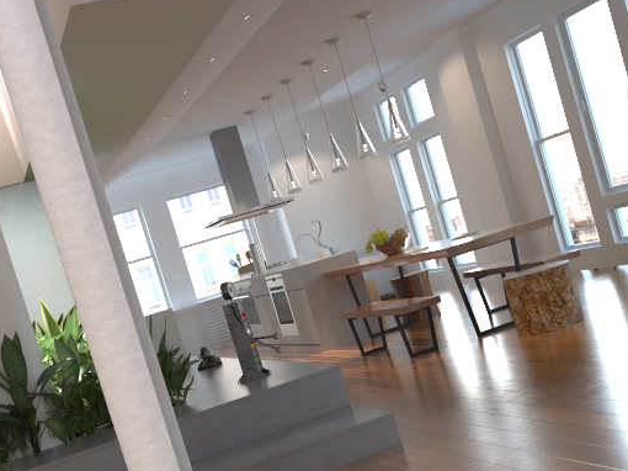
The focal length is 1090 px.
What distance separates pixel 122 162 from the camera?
1117 centimetres

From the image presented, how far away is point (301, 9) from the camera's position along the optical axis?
7489 millimetres

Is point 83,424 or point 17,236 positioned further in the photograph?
point 17,236

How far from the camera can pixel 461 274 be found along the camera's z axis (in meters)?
13.2

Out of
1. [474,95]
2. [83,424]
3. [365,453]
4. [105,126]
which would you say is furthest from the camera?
[474,95]

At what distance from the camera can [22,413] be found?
220 inches

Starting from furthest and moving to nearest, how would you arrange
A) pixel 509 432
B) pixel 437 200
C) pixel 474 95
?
pixel 437 200
pixel 474 95
pixel 509 432

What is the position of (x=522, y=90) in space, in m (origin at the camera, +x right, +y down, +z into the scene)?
(2.07, -1.43, 10.89)

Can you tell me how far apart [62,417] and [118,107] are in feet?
8.91

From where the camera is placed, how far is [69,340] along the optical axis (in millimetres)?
5968

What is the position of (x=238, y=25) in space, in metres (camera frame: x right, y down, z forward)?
(-0.45, -1.25, 6.67)

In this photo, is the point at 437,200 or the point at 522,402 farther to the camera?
the point at 437,200

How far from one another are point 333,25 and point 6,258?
3.54m

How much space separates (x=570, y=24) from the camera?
985 centimetres

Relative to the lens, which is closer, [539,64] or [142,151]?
[539,64]

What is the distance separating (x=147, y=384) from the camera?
1881 mm

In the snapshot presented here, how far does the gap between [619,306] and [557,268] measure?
57cm

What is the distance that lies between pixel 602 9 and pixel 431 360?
12.3ft

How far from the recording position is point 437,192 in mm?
13427

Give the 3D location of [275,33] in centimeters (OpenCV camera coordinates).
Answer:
(-28, -145, 805)

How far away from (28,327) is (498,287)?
21.6 feet

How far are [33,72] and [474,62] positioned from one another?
995 centimetres

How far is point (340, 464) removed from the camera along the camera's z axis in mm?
4874
